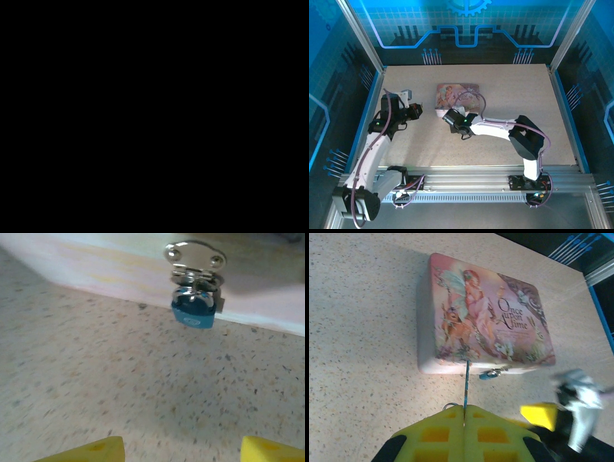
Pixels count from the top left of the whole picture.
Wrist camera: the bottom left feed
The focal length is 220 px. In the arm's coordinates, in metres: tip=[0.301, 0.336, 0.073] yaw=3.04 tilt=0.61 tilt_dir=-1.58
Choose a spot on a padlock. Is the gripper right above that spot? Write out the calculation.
Padlock: at (194, 309)
Spot straight below the gripper: (187, 429)
Gap right in the picture: about 0.006 m
Gap up in the picture: about 0.068 m
Picture right, in the arm's axes = (cos(yaw), sin(yaw)) = (cos(3.04), sin(3.04)) = (-0.995, 0.101)
Picture up, in the arm's axes = (-sin(yaw), cos(yaw)) = (-0.101, -0.995)
Move = gap right * picture right + gap up * picture up = 0.006 * (-0.995, 0.101) + 0.068 * (-0.101, -0.995) = (-0.013, -0.067) m
Target = tip + move = (0.301, 0.336) + (-0.013, -0.067) = (0.288, 0.269) m
Length of the move = sqrt((-0.013)^2 + (-0.067)^2) = 0.068 m
Lined up (within 0.02 m)? 0.068 >= 0.02, so no
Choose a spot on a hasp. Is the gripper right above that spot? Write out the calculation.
Hasp: at (195, 255)
Spot straight below the gripper: (187, 429)
Gap right in the picture: about 0.007 m
Gap up in the picture: about 0.074 m
Picture right, in the arm's axes = (cos(yaw), sin(yaw)) = (cos(3.04), sin(3.04)) = (-0.995, 0.101)
Picture up, in the arm's axes = (-sin(yaw), cos(yaw)) = (-0.101, -0.995)
Move = gap right * picture right + gap up * picture up = 0.007 * (-0.995, 0.101) + 0.074 * (-0.101, -0.995) = (-0.014, -0.073) m
Target = tip + move = (0.301, 0.336) + (-0.014, -0.073) = (0.287, 0.263) m
Length of the move = sqrt((-0.014)^2 + (-0.073)^2) = 0.074 m
Lined up (within 0.02 m)? 0.074 >= 0.02, so no
